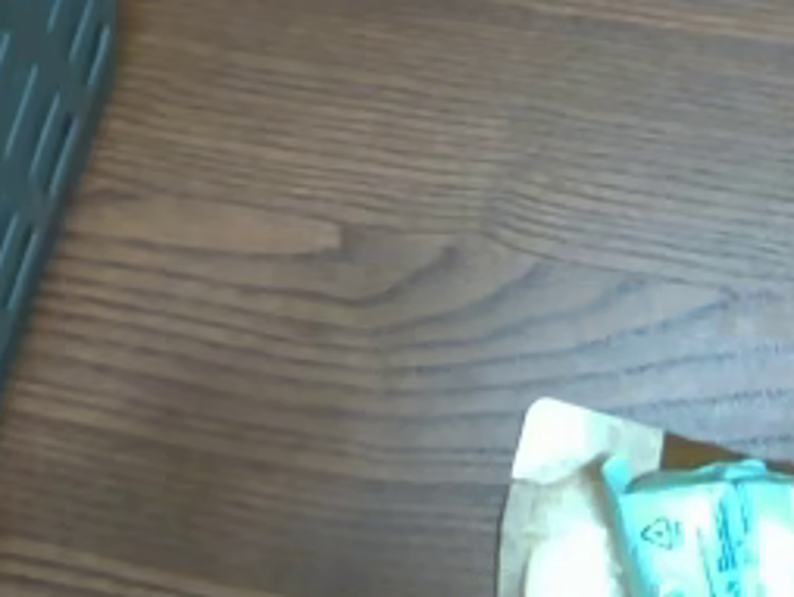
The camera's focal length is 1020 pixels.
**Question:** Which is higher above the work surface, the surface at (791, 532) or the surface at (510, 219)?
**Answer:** the surface at (791, 532)

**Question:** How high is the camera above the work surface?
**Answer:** 13.3 inches

